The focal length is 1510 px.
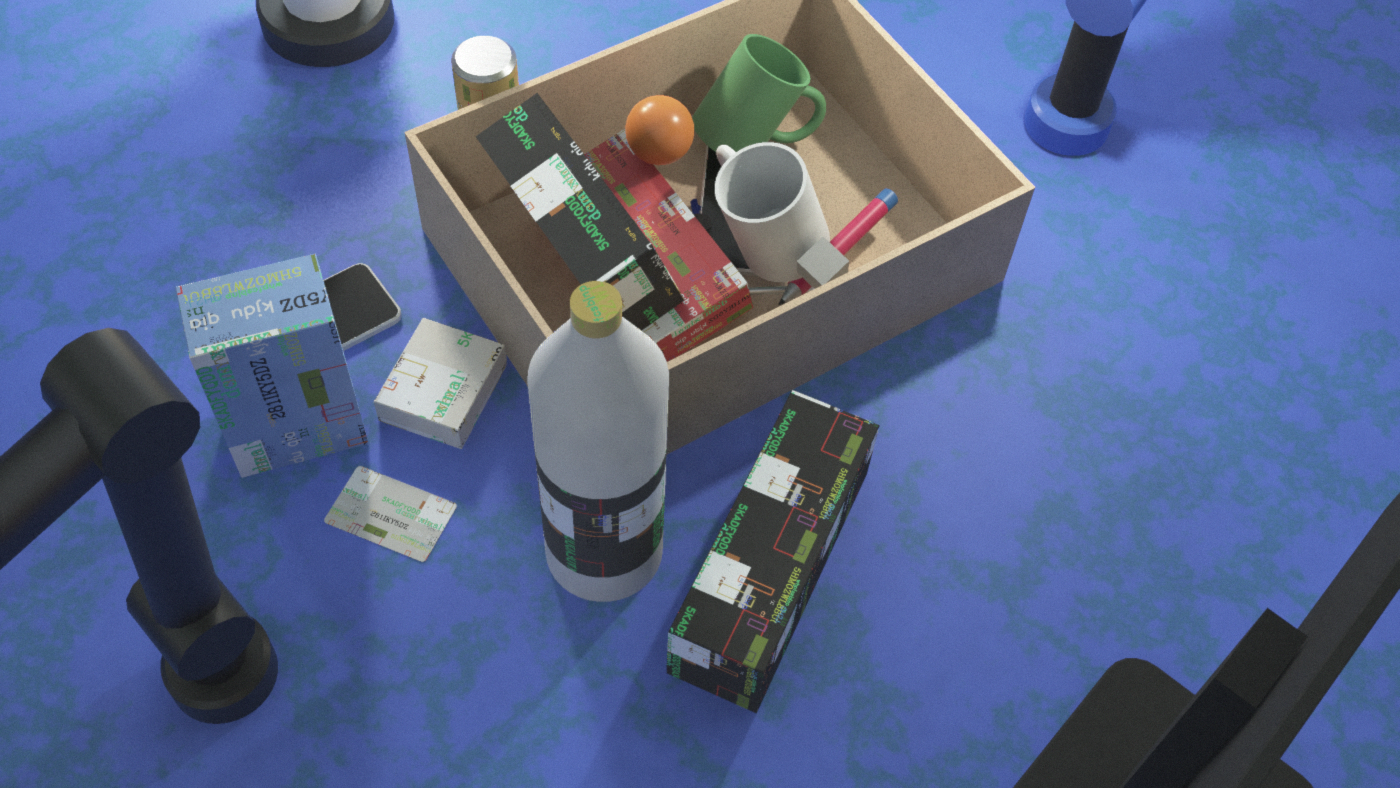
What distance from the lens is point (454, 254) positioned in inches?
48.37

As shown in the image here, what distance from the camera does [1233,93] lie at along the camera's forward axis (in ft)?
4.652

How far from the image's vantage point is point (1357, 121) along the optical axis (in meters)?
1.404

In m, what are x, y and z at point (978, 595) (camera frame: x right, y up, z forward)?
(0.208, -0.150, 1.123)

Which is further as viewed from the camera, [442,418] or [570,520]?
[442,418]

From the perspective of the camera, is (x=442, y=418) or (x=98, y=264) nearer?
(x=442, y=418)

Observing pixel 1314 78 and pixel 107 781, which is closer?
pixel 107 781

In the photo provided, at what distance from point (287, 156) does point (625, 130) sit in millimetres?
307

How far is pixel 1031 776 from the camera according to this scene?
1038 mm

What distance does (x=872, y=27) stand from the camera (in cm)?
127.9

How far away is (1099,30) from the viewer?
1.246m

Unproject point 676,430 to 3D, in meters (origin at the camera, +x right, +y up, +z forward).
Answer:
(-0.018, -0.028, 1.157)

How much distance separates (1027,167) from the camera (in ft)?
4.453

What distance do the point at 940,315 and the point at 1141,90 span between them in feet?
1.121

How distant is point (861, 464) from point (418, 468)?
1.122 feet

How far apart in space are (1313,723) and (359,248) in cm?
83.6

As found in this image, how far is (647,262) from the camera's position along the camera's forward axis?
1.118 m

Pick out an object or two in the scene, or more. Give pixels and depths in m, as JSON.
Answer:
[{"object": "marker", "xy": [849, 236], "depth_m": 1.246}, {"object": "ball", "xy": [659, 130], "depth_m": 1.215}]
